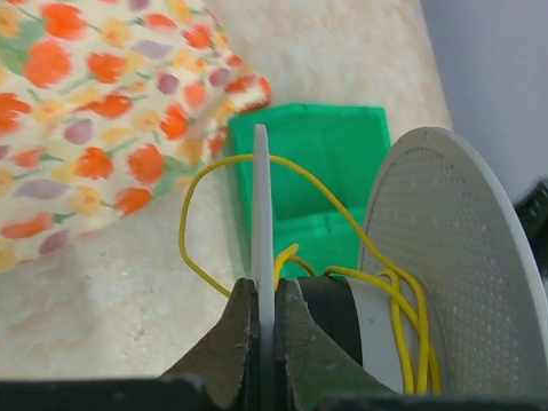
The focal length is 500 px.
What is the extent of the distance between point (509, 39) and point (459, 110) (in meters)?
0.14

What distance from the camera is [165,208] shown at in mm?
470

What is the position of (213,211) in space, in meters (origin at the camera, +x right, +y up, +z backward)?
(-0.062, -0.006, -0.502)

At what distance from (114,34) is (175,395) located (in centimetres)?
46.2

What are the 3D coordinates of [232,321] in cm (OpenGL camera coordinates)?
(-0.9, -2.4, -10.2)

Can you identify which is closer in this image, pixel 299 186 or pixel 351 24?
pixel 299 186

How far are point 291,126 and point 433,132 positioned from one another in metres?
0.38

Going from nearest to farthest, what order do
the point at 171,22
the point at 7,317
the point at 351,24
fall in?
1. the point at 7,317
2. the point at 171,22
3. the point at 351,24

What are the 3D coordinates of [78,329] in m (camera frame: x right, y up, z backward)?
(-0.162, -0.102, -0.403)

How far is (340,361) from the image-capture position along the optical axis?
7.9 cm

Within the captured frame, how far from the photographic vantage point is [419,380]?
0.15m

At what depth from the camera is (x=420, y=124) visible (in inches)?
29.51

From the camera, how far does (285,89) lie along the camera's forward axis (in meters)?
0.59

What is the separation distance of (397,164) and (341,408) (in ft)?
0.57

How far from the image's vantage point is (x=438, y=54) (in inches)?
34.20

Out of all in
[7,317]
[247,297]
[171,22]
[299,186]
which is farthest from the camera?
[299,186]

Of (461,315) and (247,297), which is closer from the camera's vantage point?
(247,297)

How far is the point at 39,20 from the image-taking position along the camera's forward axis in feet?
1.36

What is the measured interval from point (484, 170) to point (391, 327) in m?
0.06

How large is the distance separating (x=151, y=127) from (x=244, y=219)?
135 mm

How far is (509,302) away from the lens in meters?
0.12

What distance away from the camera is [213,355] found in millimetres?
84

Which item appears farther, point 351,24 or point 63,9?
point 351,24
